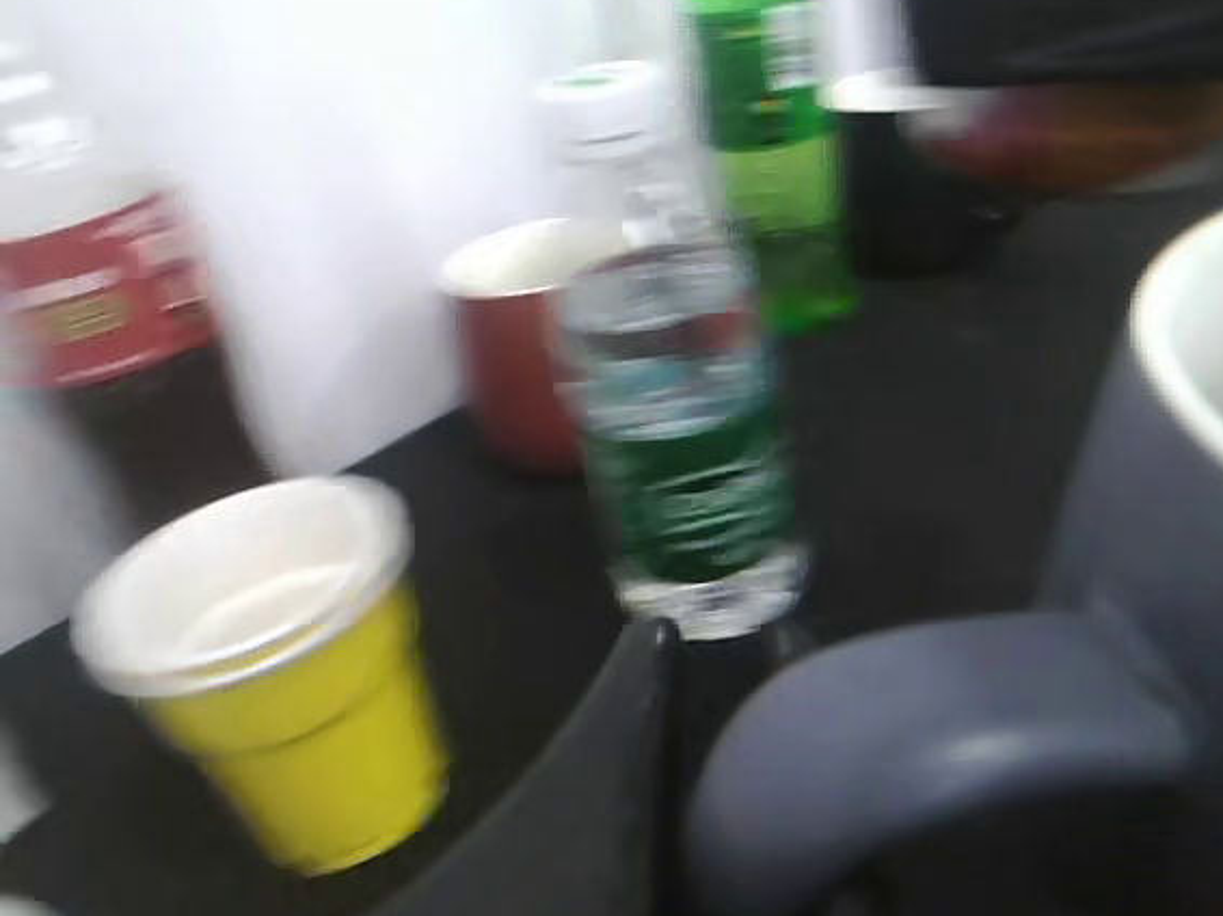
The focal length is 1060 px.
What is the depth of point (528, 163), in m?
0.473
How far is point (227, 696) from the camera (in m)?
0.230
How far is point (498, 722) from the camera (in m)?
0.299
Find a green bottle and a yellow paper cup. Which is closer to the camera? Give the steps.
Green bottle: at (770, 132), depth ≈ 43.2 cm
Yellow paper cup: at (281, 701), depth ≈ 23.5 cm
Compare the depths: 23.5 < 43.2
Closer: yellow paper cup
